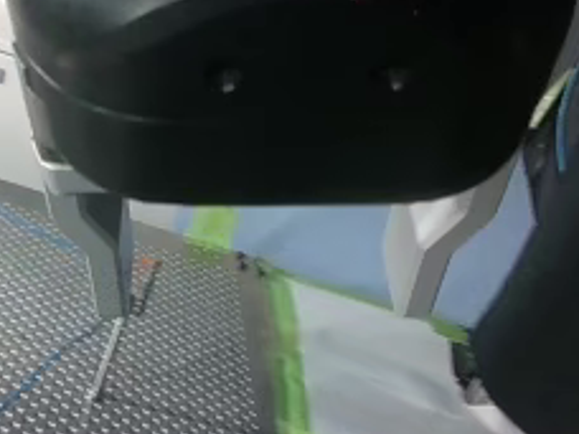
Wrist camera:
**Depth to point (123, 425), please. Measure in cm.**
71.6 cm

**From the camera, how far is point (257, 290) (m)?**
1.060 m

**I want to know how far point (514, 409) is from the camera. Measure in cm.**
107.4 cm

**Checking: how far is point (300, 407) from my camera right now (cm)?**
86.2 cm

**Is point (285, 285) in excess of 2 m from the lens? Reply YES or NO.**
NO

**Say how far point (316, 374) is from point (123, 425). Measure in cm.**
29.3 cm

